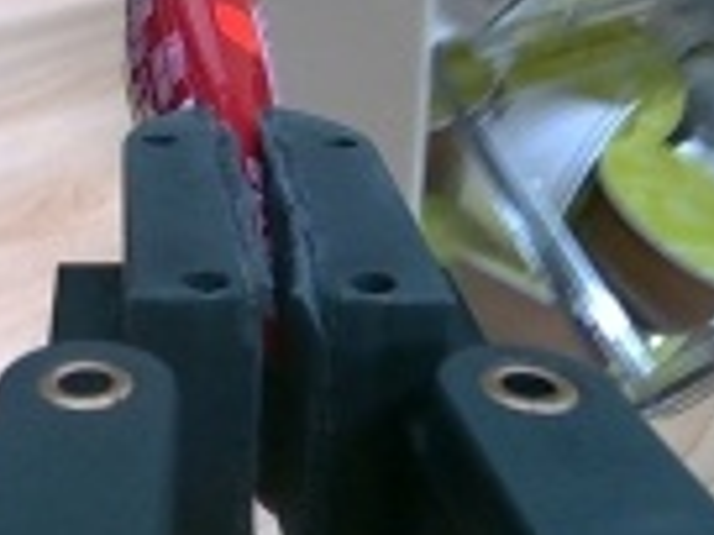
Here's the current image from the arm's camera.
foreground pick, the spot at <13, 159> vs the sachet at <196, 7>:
The sachet at <196, 7>.
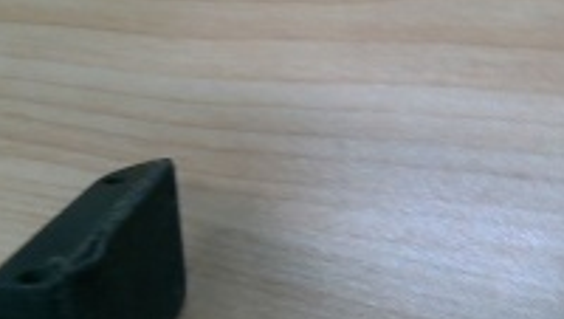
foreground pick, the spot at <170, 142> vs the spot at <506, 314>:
The spot at <506, 314>.
